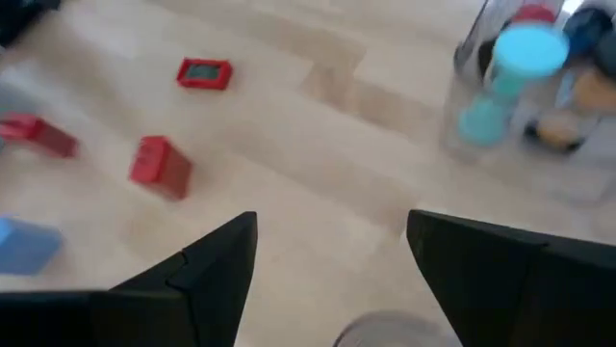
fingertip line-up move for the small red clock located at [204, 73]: Left by 5.3 inches, up by 1.4 inches
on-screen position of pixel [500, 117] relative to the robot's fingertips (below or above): Above
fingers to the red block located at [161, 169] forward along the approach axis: 6.9 inches
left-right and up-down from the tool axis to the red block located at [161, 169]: Left by 5.7 inches, down by 1.7 inches
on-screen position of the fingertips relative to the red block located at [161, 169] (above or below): Below
